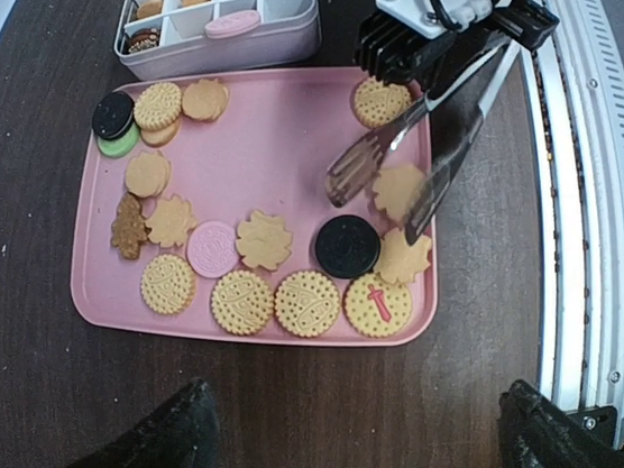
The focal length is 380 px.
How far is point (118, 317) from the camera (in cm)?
26.7
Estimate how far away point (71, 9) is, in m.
0.349
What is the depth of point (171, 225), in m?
0.271
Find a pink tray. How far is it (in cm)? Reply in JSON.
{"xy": [285, 125], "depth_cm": 30.1}
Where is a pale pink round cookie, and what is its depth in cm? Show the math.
Pixel: (213, 257)
Endpoints: (207, 221), (215, 277)
Apparent size = √((215 - 207)² + (277 - 221)²) = 57 px
True size ≈ 4.3 cm
Depth = focal length × true size / apparent size = 380 × 4.3 / 57 = 28.7 cm
